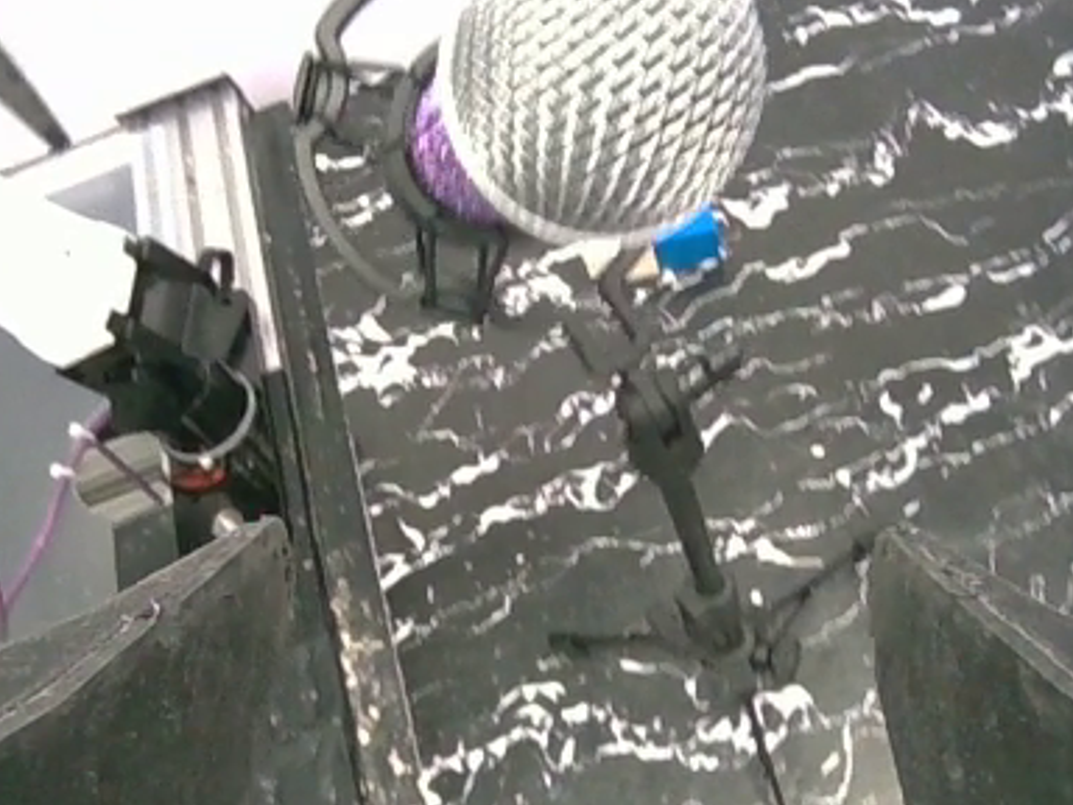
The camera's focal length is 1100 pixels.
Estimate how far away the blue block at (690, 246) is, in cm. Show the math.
Real span ≈ 4.1 cm
Opposite edges: (661, 261), (721, 231)
Apparent span = √((721 - 661)² + (261 - 231)²) = 67 px
Distance from the camera = focal length · real span / apparent span = 1100 · 4.1 / 67 = 67.3 cm
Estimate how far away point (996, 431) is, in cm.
59.3
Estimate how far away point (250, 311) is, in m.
0.743
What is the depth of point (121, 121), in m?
0.866
